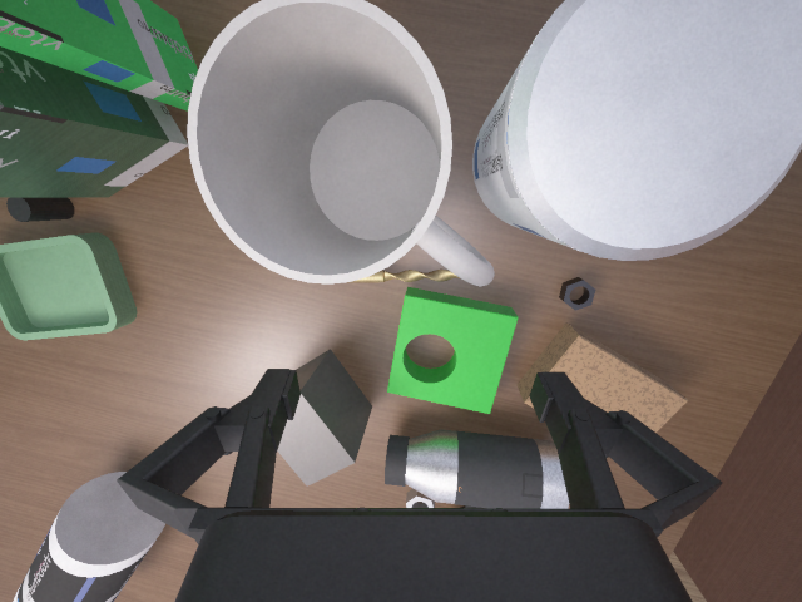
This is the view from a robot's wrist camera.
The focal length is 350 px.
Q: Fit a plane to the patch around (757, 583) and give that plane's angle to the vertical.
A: 0 deg.
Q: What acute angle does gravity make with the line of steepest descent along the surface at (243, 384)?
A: 90 deg.
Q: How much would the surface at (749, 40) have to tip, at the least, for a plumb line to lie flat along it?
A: 90 deg.
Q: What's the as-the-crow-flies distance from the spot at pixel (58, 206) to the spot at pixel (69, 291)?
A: 58 mm.
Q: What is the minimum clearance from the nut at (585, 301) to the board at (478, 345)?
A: 28 mm.
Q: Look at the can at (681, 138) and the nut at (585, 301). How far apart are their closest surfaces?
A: 33 mm.
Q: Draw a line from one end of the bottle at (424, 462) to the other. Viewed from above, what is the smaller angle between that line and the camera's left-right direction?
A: 2 deg.
